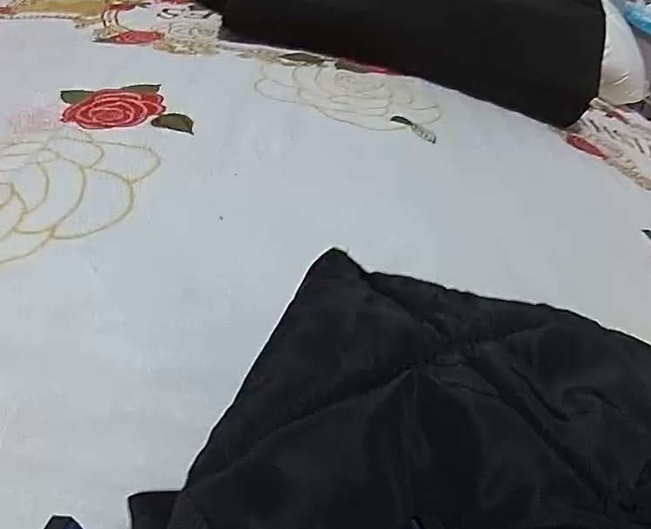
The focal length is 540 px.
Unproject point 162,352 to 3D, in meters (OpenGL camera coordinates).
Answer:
(-0.071, -0.038, -0.224)

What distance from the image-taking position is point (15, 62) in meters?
0.475

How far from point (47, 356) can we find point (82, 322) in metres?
0.025

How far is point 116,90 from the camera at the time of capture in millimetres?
441

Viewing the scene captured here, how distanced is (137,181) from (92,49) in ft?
1.011

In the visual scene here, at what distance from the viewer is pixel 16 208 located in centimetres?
28.2

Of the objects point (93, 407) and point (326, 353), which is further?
point (93, 407)

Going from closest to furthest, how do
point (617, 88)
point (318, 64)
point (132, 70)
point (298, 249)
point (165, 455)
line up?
point (165, 455) → point (298, 249) → point (132, 70) → point (318, 64) → point (617, 88)

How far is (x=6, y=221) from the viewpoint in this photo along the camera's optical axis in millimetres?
271

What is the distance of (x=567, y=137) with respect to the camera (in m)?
0.667

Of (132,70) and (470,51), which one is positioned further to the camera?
(470,51)

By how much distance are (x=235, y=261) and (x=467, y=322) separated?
0.165 m

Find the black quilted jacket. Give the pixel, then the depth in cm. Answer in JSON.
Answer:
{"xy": [548, 479], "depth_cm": 11.4}

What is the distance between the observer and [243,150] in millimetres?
385

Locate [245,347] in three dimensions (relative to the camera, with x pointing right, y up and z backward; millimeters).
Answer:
(-36, -37, -237)

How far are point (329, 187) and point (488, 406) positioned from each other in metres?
0.264

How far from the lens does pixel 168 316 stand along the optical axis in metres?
0.241

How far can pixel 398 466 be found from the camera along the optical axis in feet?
0.368
